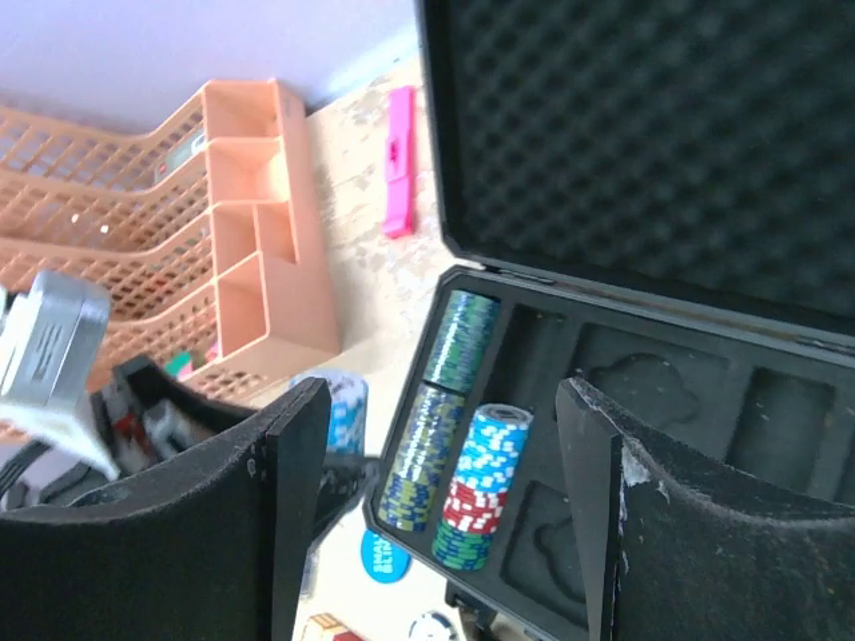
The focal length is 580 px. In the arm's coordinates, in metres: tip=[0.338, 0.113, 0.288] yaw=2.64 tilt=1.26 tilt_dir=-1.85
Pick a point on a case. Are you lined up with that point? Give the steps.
Case: at (719, 166)
Where the gripper would land if lowered straight down: (664, 452)
Error right in the image ≈ 0.054 m
Error up in the image ≈ 0.145 m
Image right, in the arm's axes = (cos(yaw), sin(yaw)) = (cos(2.64), sin(2.64)) = (-0.877, 0.481)
Image up, in the arm's axes = (-sin(yaw), cos(yaw)) = (-0.481, -0.877)
Move = error right × image right + error up × image up = 0.054 × (-0.877, 0.481) + 0.145 × (-0.481, -0.877) = (-0.117, -0.101) m
Target = tip + move = (0.338, 0.113) + (-0.117, -0.101) = (0.221, 0.012) m
Distance to move = √((-0.117)² + (-0.101)²) = 0.155 m
Lined up (within 0.02 m)? 0.155 ≥ 0.02, so no
